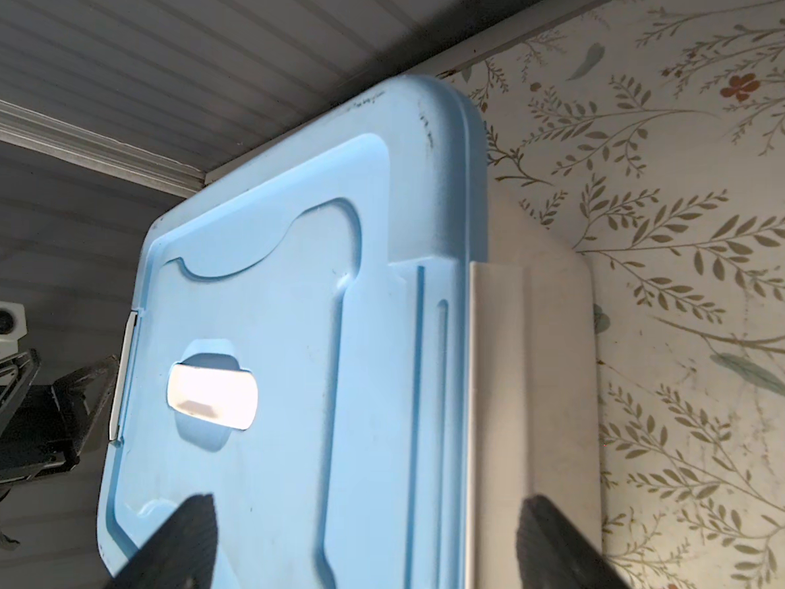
**how far do I still have to push forward to be even with the blue lid
I need it in centimetres. Digits only.**
11

**How far do I shift left or right to line up with the blue lid, in centimetres? Digits only. Positive means right.**
-3

